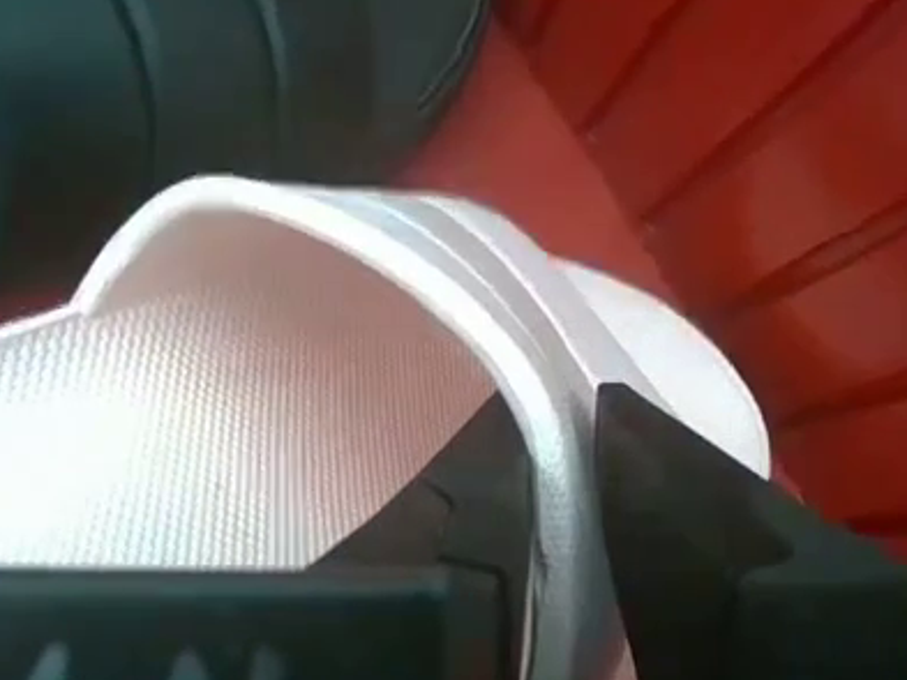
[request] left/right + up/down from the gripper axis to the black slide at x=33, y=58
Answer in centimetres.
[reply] Shift 8.7 cm to the left and 5.2 cm up.
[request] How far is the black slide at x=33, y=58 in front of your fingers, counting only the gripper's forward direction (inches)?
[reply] Approx. 1.4 in.
